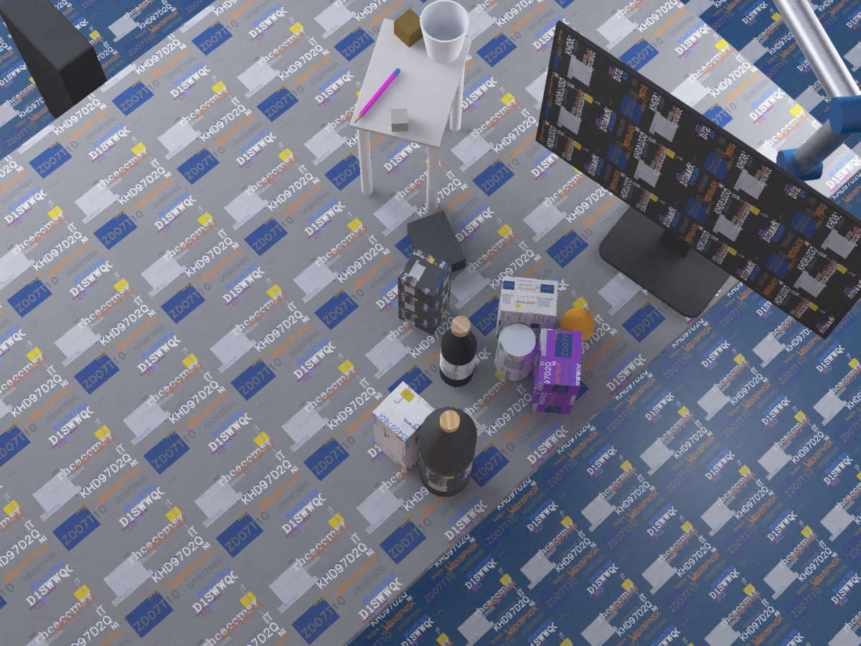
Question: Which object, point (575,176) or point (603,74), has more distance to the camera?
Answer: point (575,176)

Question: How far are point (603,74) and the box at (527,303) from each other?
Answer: around 0.40m

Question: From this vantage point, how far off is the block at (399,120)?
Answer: around 2.22m

